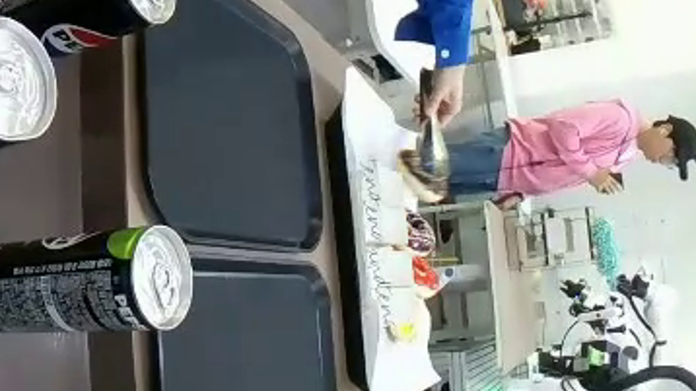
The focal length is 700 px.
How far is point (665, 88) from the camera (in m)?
4.074
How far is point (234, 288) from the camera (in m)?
0.638
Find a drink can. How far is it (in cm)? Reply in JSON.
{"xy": [119, 279], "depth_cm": 32.4}
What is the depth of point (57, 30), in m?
0.359
